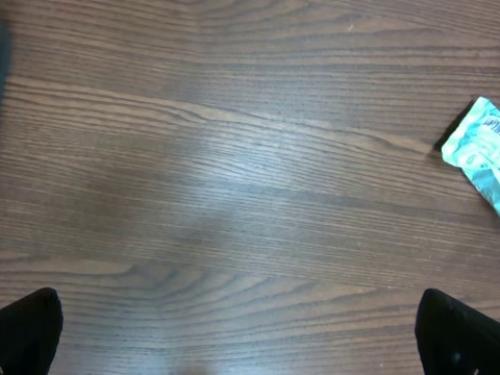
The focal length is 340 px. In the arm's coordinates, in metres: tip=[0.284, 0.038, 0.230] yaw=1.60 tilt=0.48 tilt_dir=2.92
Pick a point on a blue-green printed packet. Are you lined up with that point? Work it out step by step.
Blue-green printed packet: pixel (485, 149)
Going straight down, the gripper lands at: (201, 224)
Error right in the picture ≈ 0.292 m
Error up in the picture ≈ 0.079 m
Picture right, in the arm's axes = (cos(yaw), sin(yaw)) = (cos(1.60), sin(1.60)) = (-0.029, 1.000)
Picture up, in the arm's axes = (-sin(yaw), cos(yaw)) = (-1.000, -0.029)
Move = error right × picture right + error up × picture up = 0.292 × (-0.029, 1.000) + 0.079 × (-1.000, -0.029) = (-0.087, 0.290) m
Goal = tip + move = (0.284, 0.038) + (-0.087, 0.290) = (0.197, 0.328) m
Length of the move = √((-0.087)² + 0.290²) = 0.303 m
Lined up (within 0.02 m)? 0.303 ≥ 0.02, so no
